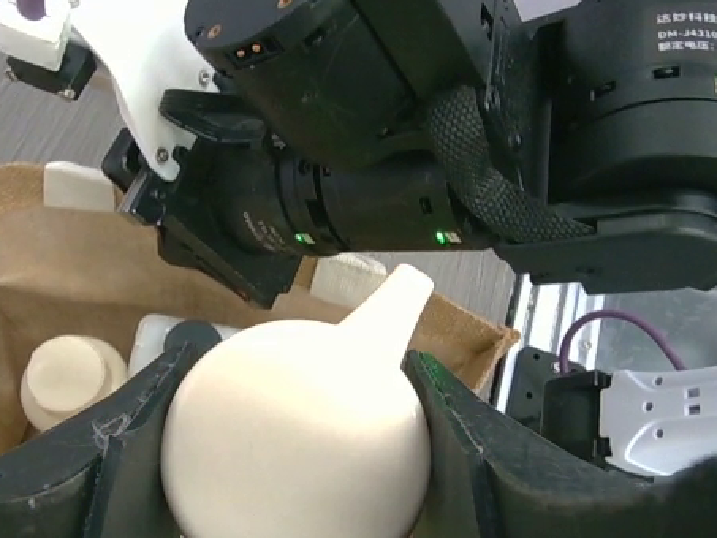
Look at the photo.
The depth of the cream round pump cap at x=290, y=431 is 108 mm.
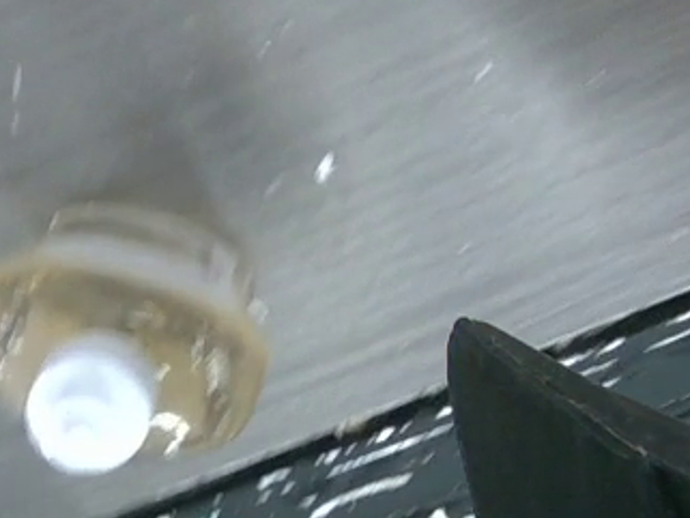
The depth of the amber bottle at x=115, y=364 is 196 mm.
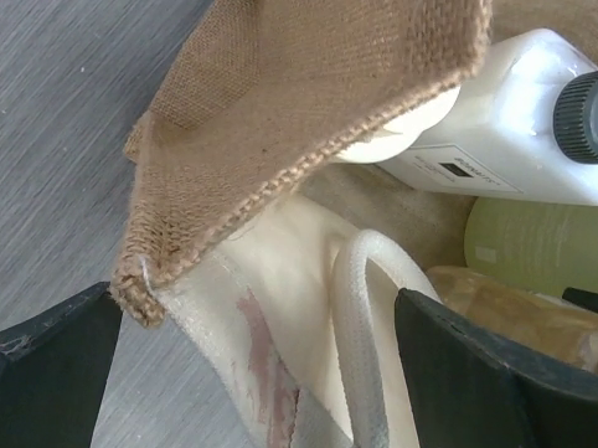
The depth of pixel x=14, y=47 is 280 mm.
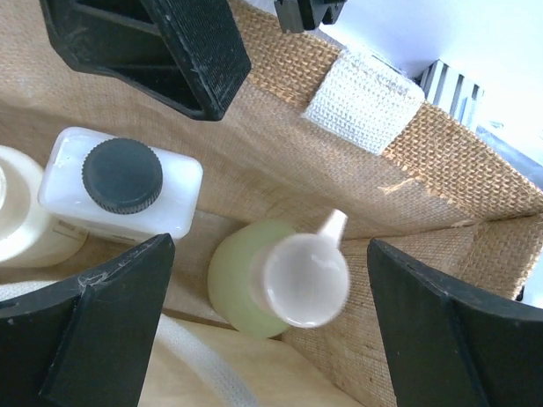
The depth of the white rectangular black-capped bottle at x=121, y=181 is 158 mm.
